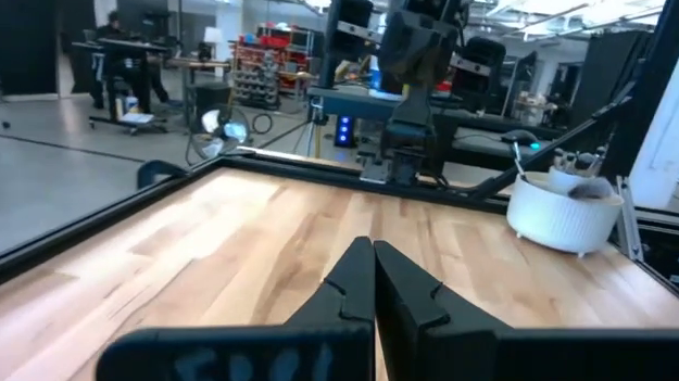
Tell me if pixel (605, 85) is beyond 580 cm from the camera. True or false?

False

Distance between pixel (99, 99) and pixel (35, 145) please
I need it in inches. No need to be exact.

That's roughly 45 in.

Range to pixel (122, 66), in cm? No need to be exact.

Its depth is about 378 cm.

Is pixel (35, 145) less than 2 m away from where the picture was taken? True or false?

False

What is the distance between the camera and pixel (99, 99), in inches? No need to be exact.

Maybe 157 in.

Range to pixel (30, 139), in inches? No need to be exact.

127 in, roughly.

